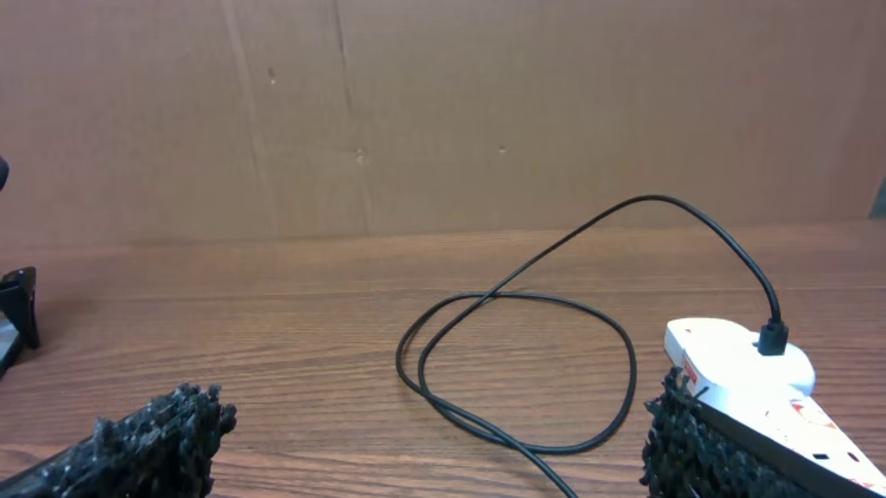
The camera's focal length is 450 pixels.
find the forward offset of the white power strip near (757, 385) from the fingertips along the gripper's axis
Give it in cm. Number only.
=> 13.9
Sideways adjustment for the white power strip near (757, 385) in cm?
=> right 19.2
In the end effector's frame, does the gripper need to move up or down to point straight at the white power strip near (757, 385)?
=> down
